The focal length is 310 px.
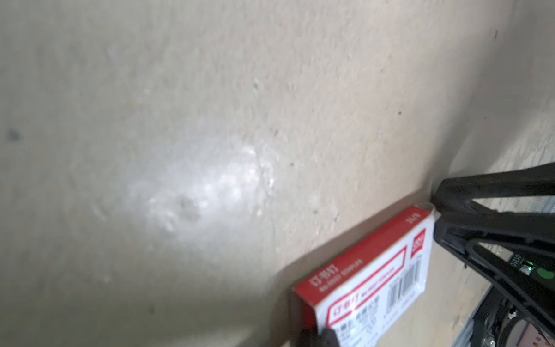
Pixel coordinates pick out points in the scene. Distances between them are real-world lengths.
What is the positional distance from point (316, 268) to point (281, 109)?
0.170 feet

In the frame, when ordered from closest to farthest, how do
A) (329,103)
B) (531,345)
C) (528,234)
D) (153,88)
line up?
(153,88) → (329,103) → (528,234) → (531,345)

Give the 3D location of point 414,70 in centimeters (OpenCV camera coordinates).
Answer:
(4.8, -3.4, 10.3)

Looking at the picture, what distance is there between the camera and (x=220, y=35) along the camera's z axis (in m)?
0.061

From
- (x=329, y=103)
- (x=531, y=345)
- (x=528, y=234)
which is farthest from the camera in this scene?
(x=531, y=345)

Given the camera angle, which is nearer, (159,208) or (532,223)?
(159,208)

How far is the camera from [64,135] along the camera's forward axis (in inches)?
2.06

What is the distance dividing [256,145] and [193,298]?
0.036 meters

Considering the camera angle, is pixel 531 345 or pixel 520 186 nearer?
pixel 520 186

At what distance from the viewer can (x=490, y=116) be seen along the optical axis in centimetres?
15.9

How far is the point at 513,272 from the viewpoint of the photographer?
0.123 metres

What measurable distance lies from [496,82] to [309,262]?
0.461 ft

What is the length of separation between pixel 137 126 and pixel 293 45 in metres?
0.037

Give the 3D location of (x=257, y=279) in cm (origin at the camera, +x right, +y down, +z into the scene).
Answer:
(-0.5, 2.7, 8.6)

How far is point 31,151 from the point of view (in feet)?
0.166

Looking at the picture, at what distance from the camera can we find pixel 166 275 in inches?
2.73

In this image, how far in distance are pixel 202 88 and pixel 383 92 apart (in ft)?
0.194

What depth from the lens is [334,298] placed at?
0.301 ft

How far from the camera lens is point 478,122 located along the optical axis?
0.152 metres

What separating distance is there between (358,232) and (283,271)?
0.110 ft

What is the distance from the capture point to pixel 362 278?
0.323 ft

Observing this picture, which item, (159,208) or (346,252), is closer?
(159,208)

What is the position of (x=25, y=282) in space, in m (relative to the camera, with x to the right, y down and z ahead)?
(-0.039, 0.016, 0.055)
